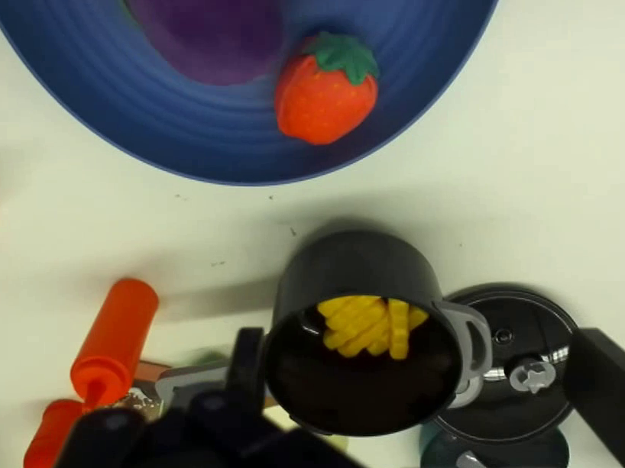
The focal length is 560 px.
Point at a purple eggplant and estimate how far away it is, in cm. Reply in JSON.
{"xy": [215, 37], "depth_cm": 30.1}
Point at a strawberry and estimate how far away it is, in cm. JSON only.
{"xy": [327, 81], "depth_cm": 26.9}
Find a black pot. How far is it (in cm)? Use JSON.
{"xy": [361, 395], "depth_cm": 37.8}
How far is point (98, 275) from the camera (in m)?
0.392
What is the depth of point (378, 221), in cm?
36.7
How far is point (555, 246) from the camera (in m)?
0.374
